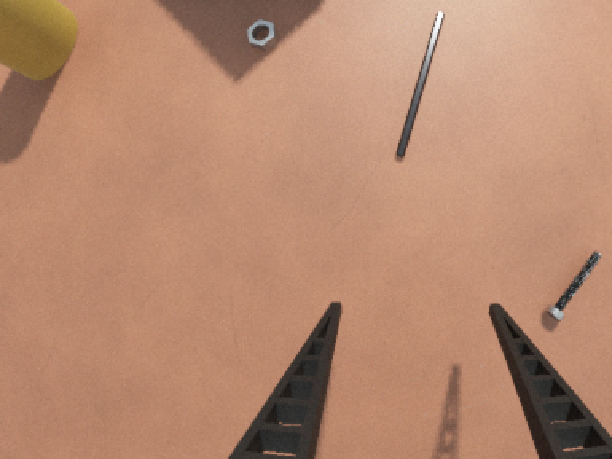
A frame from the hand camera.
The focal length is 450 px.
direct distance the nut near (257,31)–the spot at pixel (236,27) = 1.3 cm
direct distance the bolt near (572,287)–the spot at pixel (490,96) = 9.7 cm
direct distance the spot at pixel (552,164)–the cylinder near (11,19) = 27.5 cm
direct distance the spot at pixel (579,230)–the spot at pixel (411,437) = 12.5 cm
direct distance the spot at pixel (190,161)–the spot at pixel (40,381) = 16.1 cm
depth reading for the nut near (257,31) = 20.5 cm
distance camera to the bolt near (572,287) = 17.2 cm
